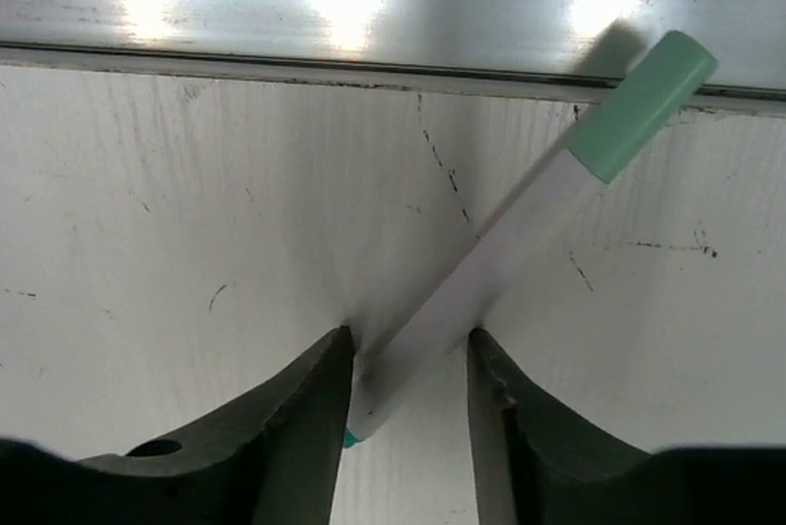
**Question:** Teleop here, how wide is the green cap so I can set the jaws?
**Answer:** 0.5 inches

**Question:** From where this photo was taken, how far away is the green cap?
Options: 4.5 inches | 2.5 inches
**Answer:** 4.5 inches

